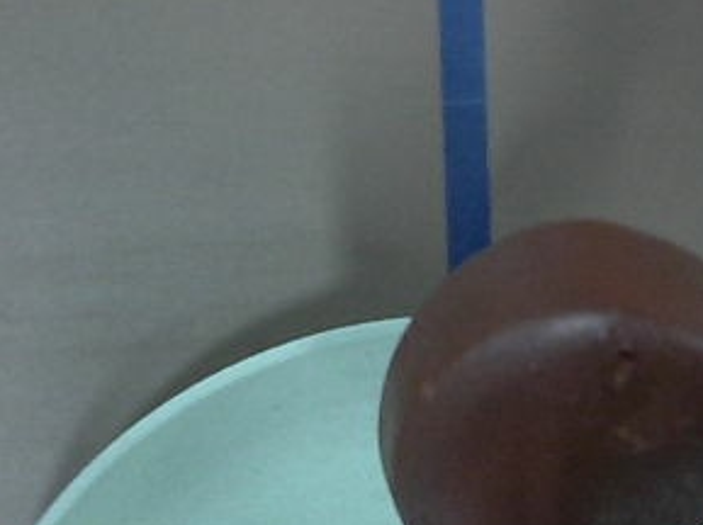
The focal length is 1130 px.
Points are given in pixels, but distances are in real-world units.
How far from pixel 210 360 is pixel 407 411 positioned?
0.336 feet

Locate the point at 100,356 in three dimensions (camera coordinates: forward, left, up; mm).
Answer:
(250, 54, -20)

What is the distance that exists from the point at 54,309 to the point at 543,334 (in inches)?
5.34

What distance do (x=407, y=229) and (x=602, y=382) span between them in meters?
0.105

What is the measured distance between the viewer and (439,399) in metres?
0.151

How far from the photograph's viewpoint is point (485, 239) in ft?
0.809

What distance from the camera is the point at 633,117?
24.3 cm

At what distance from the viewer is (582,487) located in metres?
0.152

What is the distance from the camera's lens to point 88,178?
243 mm

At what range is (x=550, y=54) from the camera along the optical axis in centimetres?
24.0

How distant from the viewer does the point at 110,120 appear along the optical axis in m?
0.241

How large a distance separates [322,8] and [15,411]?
0.359 ft

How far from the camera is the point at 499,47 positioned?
24.0 cm

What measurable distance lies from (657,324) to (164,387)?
5.33 inches

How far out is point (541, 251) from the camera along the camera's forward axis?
0.512 ft

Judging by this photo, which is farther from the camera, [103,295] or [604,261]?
[103,295]

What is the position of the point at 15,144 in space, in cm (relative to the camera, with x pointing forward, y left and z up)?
(24.2, 7.1, 2.5)

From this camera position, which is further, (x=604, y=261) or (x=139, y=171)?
(x=139, y=171)

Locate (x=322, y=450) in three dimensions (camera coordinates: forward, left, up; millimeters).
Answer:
(249, 6, -41)

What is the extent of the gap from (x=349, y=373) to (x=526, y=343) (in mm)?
93

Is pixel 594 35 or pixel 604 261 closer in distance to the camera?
pixel 604 261
